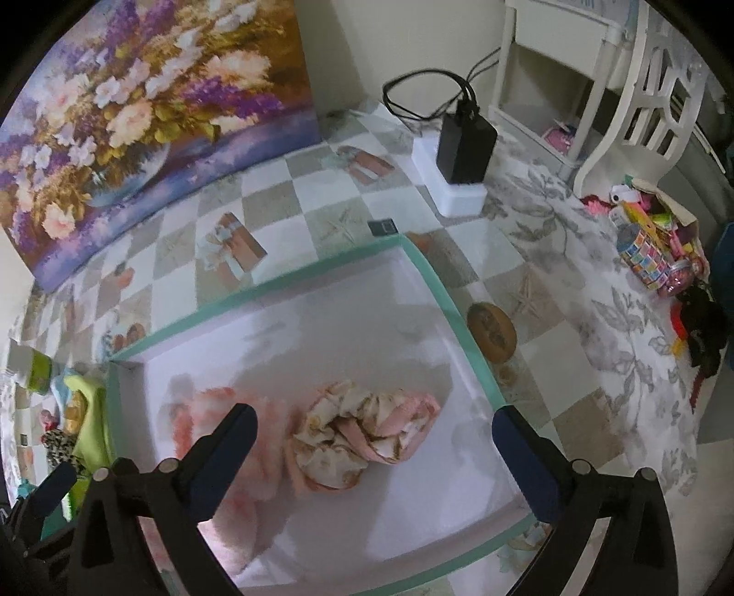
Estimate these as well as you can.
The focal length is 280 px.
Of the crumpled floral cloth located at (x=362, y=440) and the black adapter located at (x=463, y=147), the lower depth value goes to the crumpled floral cloth.
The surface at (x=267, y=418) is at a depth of 7 inches.
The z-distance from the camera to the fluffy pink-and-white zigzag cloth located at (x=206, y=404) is 6 inches.
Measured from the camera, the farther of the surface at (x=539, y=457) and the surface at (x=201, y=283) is the surface at (x=201, y=283).
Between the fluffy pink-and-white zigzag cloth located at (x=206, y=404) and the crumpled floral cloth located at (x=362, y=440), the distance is 4 inches.
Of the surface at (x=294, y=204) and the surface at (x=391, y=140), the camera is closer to the surface at (x=294, y=204).
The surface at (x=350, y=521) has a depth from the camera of 6 inches.
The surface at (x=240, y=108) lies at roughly 10 inches from the camera.
